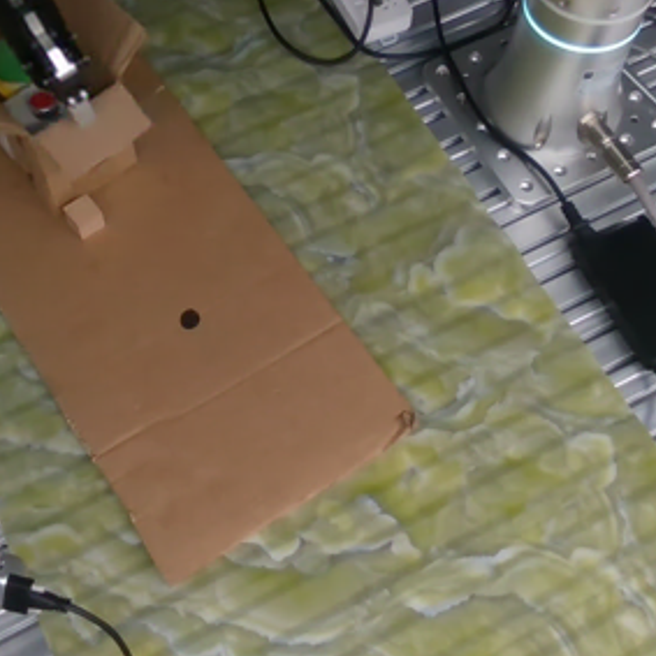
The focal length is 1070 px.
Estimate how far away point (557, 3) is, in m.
1.04
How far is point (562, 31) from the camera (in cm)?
106.2
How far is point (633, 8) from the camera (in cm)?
103.2
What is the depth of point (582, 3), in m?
1.02
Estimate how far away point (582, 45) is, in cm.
106.8
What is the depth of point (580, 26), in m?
1.05
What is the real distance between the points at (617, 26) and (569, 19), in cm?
4.9
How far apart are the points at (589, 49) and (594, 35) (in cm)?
2.0
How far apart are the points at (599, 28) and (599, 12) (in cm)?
2.3
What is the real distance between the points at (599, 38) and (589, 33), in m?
0.01
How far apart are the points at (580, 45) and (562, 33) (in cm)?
2.3
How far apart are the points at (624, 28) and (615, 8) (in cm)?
4.3
